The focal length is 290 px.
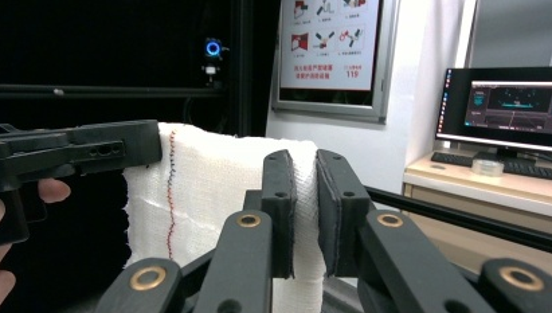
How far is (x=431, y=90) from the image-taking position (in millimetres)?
1305

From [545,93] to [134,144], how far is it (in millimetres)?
1592

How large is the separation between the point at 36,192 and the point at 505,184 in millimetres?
1302

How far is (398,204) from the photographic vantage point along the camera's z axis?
0.94 m

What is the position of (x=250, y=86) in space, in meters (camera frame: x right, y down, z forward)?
(-0.117, -0.324, 1.355)

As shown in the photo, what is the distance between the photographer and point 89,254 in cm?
128.8

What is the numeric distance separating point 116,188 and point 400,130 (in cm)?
125.3

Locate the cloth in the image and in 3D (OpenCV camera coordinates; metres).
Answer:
[208,196], at (-0.037, 0.022, 0.162)

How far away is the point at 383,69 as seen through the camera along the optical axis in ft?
3.89

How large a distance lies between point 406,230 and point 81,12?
121.6 centimetres

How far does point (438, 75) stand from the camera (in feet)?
4.42

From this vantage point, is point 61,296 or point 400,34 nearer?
point 400,34

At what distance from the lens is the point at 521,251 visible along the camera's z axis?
3.367ft

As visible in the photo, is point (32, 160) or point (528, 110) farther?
point (528, 110)

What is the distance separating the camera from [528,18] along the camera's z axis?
4.444 feet

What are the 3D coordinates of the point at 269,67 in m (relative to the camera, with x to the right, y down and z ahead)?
(-0.031, -0.417, 1.371)

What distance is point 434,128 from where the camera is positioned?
146.3 cm

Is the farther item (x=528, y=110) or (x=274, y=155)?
(x=528, y=110)
